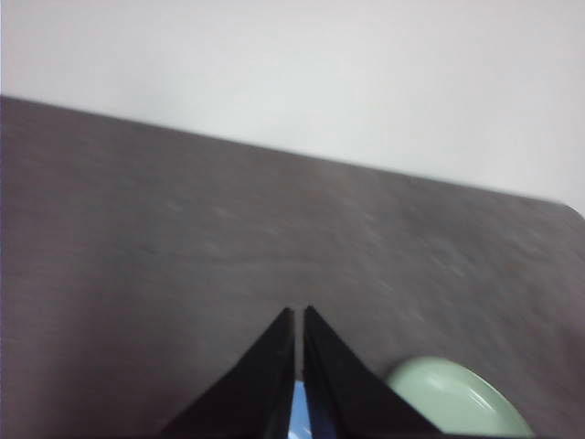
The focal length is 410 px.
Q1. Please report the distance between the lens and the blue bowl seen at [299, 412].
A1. The camera is 0.412 m from the blue bowl seen at [299, 412].

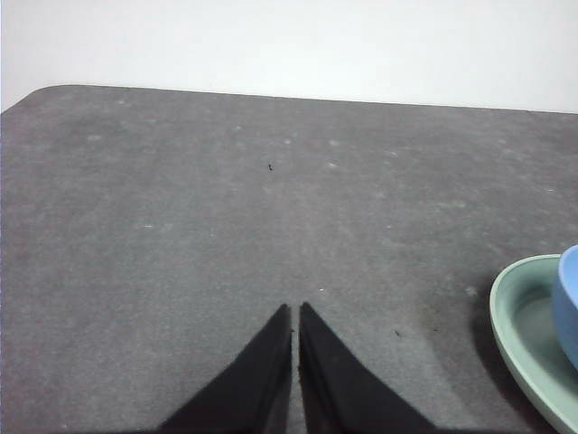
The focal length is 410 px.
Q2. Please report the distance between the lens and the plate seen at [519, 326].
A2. The camera is 0.294 m from the plate seen at [519, 326].

